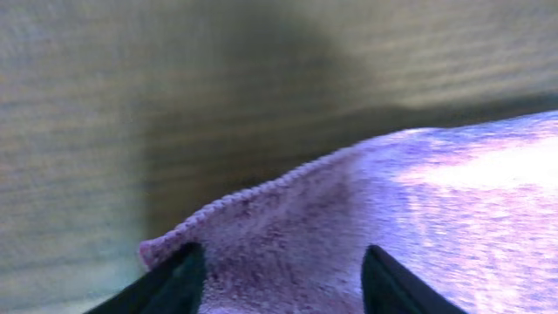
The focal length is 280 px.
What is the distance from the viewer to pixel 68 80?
99 millimetres

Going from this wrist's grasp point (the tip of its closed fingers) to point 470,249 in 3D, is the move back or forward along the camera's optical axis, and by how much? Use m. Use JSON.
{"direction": "forward", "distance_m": 0.018}

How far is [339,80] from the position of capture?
0.373 feet

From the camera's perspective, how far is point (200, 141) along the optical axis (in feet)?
0.35

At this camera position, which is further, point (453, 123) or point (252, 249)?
point (453, 123)

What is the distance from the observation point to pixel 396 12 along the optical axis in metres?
0.12

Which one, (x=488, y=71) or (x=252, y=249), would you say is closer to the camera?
(x=252, y=249)

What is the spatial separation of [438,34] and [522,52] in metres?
0.04

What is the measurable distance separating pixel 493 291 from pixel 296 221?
89mm

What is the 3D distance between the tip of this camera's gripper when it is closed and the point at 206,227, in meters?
0.03

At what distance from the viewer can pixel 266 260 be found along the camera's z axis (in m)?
0.10

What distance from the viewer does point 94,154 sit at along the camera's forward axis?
0.329 feet

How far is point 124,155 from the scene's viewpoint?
102mm

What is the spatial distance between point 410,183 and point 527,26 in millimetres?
94

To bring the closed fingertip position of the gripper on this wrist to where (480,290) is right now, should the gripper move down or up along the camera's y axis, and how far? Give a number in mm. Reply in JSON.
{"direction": "down", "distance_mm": 20}

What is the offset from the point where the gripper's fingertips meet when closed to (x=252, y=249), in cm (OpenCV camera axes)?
(-0.9, -0.1, 0.4)

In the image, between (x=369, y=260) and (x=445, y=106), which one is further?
(x=445, y=106)

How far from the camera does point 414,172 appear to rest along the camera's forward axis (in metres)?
0.11

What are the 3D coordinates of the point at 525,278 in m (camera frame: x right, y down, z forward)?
(0.103, 0.051, 0.118)

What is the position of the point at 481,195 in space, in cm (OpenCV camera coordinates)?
(8.1, 1.5, 11.4)

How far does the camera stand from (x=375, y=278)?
82 millimetres

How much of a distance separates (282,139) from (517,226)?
105 mm

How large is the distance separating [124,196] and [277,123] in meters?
0.06

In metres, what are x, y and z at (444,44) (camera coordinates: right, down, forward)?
(0.070, -0.048, 0.120)

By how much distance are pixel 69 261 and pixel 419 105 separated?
0.15m
